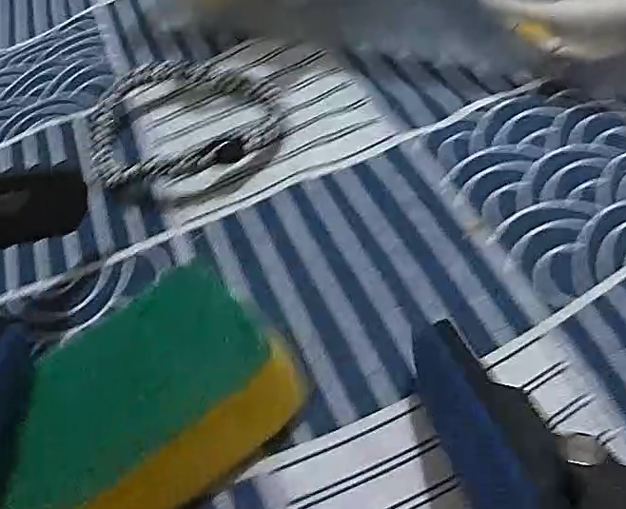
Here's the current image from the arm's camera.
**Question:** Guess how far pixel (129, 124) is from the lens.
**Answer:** ~18.9 cm

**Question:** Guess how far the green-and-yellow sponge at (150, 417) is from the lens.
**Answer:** ~9.8 cm

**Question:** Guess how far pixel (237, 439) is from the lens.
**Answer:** ~10.9 cm

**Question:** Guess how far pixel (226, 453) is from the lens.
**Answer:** ~10.9 cm

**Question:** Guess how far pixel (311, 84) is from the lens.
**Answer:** ~19.0 cm

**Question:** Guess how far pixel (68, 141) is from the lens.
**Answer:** ~18.7 cm

